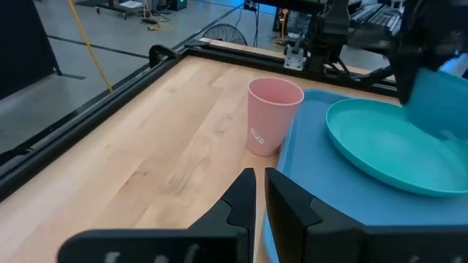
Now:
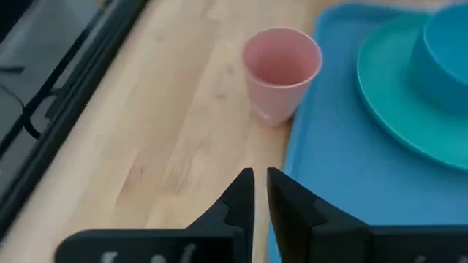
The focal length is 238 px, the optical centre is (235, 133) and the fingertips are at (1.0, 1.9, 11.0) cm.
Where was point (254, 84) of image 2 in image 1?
[256, 100]
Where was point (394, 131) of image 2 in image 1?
[360, 160]
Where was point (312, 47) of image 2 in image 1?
[297, 89]
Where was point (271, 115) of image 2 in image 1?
[265, 140]
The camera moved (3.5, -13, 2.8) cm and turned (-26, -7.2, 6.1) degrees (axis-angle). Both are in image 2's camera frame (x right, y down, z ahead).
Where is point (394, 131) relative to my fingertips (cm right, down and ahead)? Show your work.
Same point in image 1: (360, 160)
Lens distortion: small
With the camera's turn undone = (360, 160) rotated by (26, 7.2, -6.1) degrees = (409, 28)
Parallax in y = 28 − 131 = -103 px
Pixels from centre = 28 − 133 = -105 px
Depth = (focal length × move down − pixels from centre × move ahead) / parallax = (238 × (-13) − (-105) × 2.8) / (-103) = (-3094 − (-294)) / (-103) = -2800 / (-103) = 27.2 cm
Right of the camera ≈ 18.4 cm
Down from the camera ≈ -0.2 cm
From the fingertips = (right, down, depth) − fingertips = (18.4, -0.2, 27.2) − (1.0, 1.9, 11.0) = (17.4, -2.1, 16.2) cm
Is that point where the fingertips would close? no
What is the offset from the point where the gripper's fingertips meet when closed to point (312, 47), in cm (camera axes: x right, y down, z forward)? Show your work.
Same point in image 1: (297, 89)
Lens distortion: small
With the camera's turn undone = (297, 89) rotated by (26, 7.2, -6.1) degrees = (336, -60)
Parallax in y = -60 − 47 = -107 px
Pixels from centre = -60 − 133 = -193 px
Depth = (focal length × move down − pixels from centre × move ahead) / parallax = (238 × (-13) − (-193) × 2.8) / (-107) = (-3094 − (-540.4)) / (-107) = -2553.6 / (-107) = 23.9 cm
Right of the camera ≈ 7.7 cm
Down from the camera ≈ -8.8 cm
From the fingertips = (right, down, depth) − fingertips = (7.7, -8.8, 23.9) − (1.0, 1.9, 11.0) = (6.7, -10.7, 12.9) cm
Is that point where the fingertips would close? no
